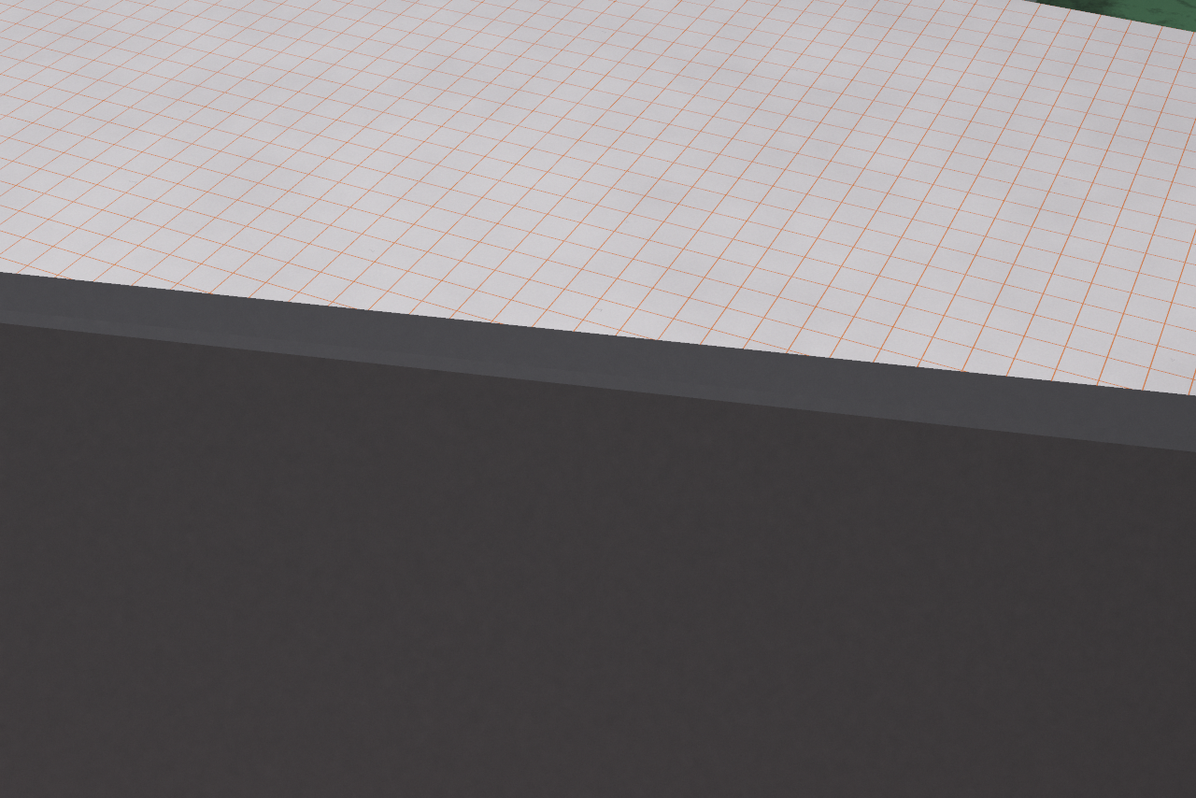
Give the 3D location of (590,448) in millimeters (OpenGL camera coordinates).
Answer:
(-1, -5, -171)

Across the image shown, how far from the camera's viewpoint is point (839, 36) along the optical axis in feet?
2.376

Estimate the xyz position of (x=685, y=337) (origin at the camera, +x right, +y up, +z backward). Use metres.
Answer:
(0.030, 0.021, -0.544)

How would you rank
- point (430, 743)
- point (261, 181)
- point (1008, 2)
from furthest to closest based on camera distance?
1. point (1008, 2)
2. point (261, 181)
3. point (430, 743)

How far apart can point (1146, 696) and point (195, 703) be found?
0.410ft

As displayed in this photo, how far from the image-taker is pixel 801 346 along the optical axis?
54.0 cm

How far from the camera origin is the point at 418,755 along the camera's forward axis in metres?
0.222

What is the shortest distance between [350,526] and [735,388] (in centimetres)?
5.2

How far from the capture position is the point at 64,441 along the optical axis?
18.6 centimetres

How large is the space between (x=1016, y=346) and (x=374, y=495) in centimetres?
39.5

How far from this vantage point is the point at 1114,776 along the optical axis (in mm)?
197

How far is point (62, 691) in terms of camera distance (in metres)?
0.226

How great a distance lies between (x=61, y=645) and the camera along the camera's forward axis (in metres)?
0.217

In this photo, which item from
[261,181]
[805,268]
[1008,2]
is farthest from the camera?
[1008,2]

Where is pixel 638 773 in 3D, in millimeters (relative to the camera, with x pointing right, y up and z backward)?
(5, -50, -215)

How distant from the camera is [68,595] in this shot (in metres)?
0.208

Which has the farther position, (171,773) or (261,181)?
(261,181)

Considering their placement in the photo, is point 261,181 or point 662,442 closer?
point 662,442

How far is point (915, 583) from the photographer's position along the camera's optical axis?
17.8 cm

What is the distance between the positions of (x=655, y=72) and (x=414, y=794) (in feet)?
1.675

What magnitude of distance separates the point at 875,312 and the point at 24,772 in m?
0.372

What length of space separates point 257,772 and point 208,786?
1.1cm
